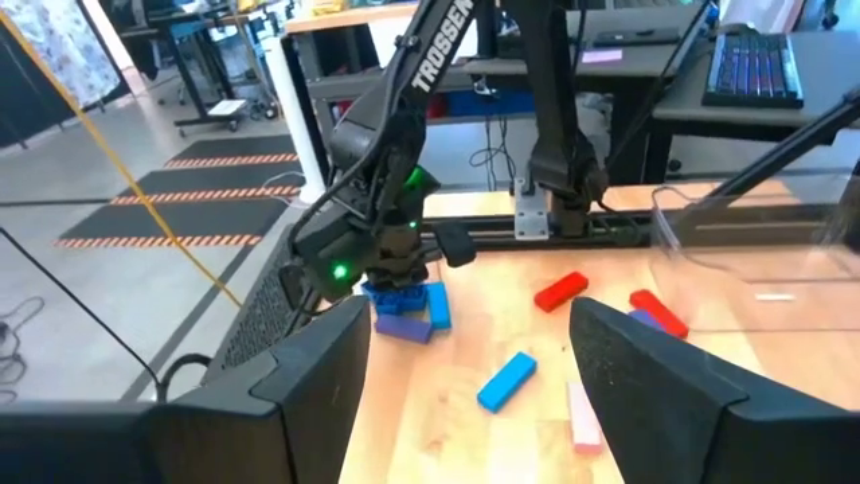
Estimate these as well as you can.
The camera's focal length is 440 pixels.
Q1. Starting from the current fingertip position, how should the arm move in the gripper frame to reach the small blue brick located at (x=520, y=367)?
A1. Measured from the fingertips in the gripper frame, the small blue brick located at (x=520, y=367) lies 84 millimeters right, 233 millimeters down and 308 millimeters forward.

